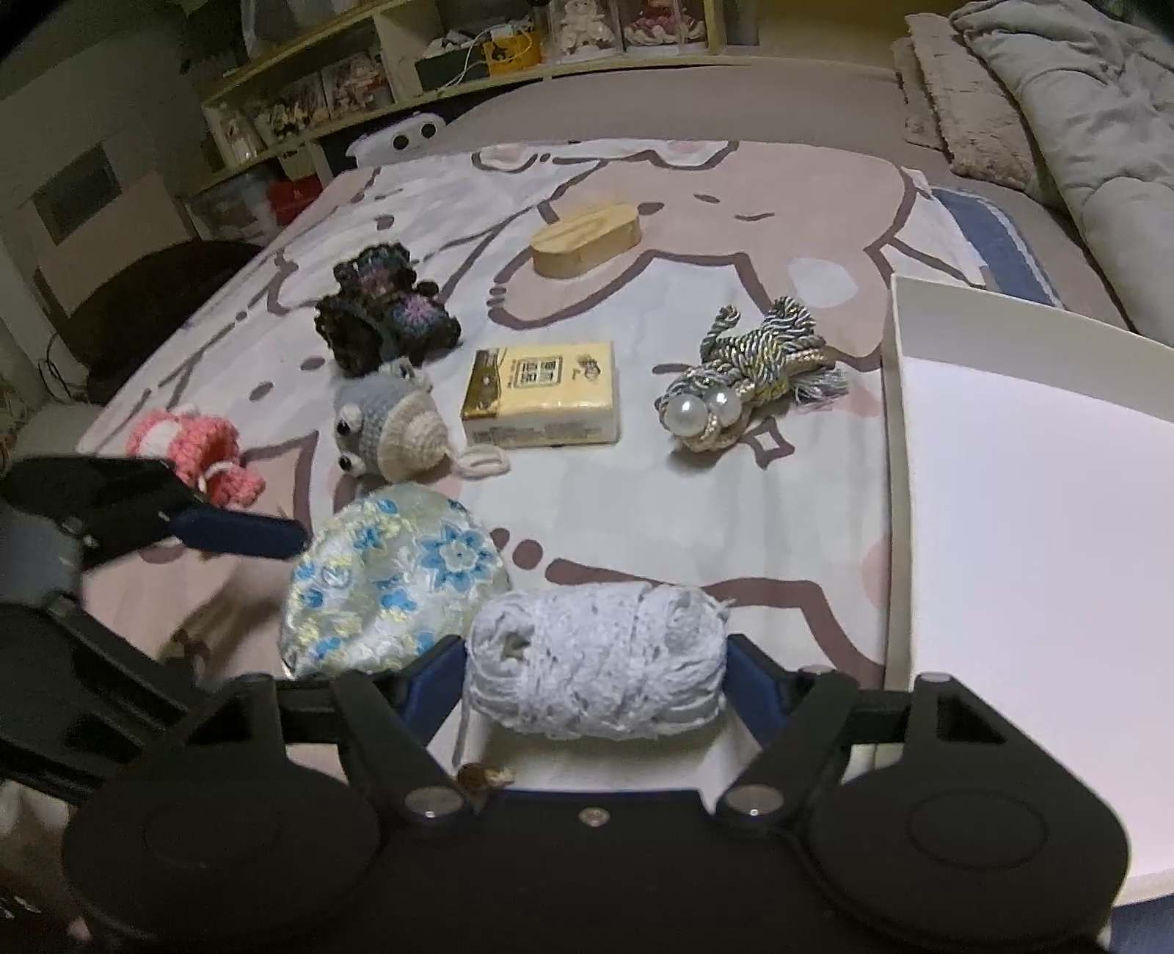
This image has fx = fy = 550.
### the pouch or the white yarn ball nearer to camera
The white yarn ball.

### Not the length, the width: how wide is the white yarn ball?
Approximately 0.040 m.

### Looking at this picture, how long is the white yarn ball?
Approximately 0.065 m.

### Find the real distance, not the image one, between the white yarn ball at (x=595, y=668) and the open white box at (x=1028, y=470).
Approximately 0.229 m.

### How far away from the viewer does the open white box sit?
Approximately 0.204 m.

